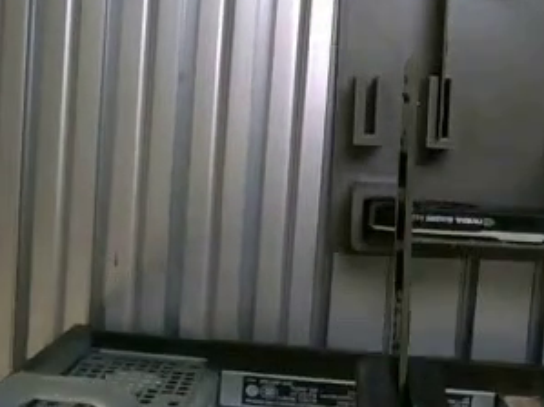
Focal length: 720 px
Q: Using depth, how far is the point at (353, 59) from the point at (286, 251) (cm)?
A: Estimated: 10.8 cm.
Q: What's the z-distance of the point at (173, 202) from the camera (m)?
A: About 0.385 m.
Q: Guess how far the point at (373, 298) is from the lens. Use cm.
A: That's 38.4 cm.
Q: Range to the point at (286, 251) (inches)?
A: The point at (286, 251) sits about 15.1 in away.
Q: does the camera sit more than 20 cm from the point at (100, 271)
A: Yes.
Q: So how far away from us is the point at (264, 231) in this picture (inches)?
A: The point at (264, 231) sits about 15.1 in away.
